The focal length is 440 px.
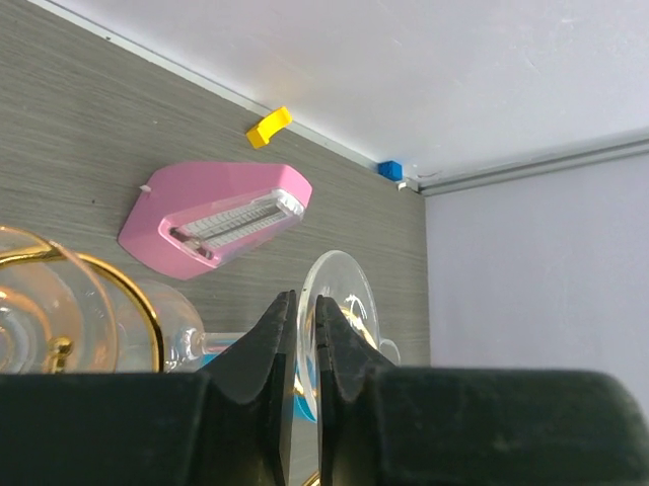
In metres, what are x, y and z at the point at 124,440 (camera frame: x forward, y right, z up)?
(0.030, -0.014, -0.014)

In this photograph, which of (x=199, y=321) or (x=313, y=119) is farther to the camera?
(x=313, y=119)

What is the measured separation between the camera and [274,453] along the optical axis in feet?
0.25

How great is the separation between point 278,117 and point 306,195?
0.30 m

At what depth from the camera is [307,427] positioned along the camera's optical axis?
62.2cm

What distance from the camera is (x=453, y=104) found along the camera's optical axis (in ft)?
2.20

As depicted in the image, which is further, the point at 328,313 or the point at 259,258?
the point at 259,258

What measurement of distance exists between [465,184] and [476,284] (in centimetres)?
22.1

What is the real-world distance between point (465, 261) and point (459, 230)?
0.07 m

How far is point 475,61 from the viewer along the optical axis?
56.2cm

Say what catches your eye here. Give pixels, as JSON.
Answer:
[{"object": "clear wine glass", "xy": [342, 290]}]

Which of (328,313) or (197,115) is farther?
(197,115)

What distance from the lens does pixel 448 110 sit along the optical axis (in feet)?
2.26

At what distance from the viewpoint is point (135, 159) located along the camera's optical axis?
47.2 centimetres

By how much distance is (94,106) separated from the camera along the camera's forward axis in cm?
44.4

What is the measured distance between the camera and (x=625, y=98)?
661 millimetres

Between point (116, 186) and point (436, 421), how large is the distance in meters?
0.48

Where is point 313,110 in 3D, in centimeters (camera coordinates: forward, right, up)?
(68.5, -1.7, 20.7)
